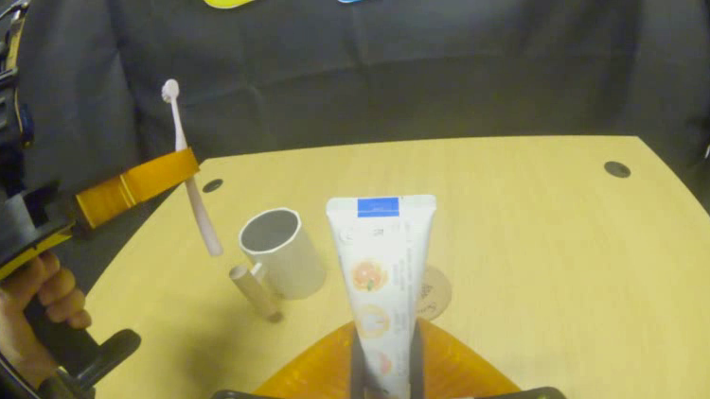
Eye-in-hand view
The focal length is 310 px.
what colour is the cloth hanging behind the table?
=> black or very dark grey
Can you tell how far the round coaster at column 434, row 293 is from the camera?
=> The round coaster at column 434, row 293 sits about 12.4 inches away.
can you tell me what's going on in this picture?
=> a gripper is holding a tube over a table with a mug on it, while another gripper on the left holds a toothbrush.
